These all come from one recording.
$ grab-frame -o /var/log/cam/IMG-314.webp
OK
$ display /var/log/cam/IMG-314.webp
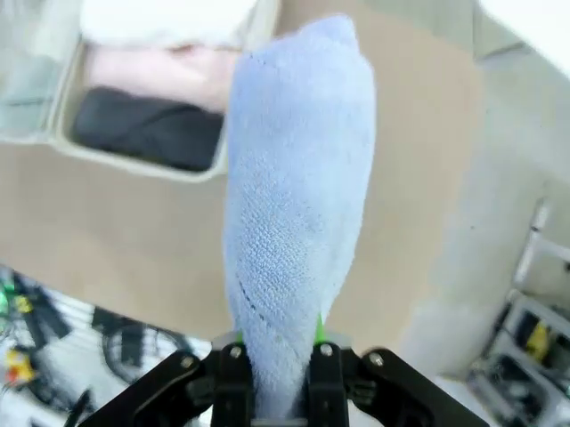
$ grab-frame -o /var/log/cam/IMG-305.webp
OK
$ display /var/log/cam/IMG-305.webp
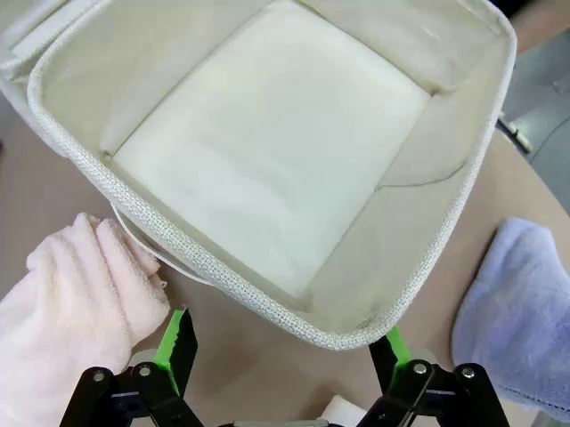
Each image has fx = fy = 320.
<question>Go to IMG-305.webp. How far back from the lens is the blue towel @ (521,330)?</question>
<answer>17.6 cm</answer>
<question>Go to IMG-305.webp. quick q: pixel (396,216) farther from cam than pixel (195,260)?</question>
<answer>yes</answer>
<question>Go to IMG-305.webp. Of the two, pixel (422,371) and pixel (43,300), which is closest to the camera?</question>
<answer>pixel (422,371)</answer>
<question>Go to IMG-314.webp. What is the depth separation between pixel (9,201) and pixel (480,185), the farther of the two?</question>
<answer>100.6 cm</answer>
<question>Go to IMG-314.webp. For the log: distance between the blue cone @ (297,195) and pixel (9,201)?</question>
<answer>61.1 cm</answer>
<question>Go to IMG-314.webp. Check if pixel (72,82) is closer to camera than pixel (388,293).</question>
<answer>yes</answer>
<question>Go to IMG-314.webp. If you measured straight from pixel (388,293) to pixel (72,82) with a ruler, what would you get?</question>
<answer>56.2 cm</answer>
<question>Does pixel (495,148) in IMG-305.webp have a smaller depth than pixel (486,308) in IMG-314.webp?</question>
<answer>yes</answer>
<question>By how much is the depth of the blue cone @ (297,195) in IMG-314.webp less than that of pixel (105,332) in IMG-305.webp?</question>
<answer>3.3 cm</answer>
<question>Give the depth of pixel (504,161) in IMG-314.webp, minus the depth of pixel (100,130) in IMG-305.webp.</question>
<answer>122.7 cm</answer>
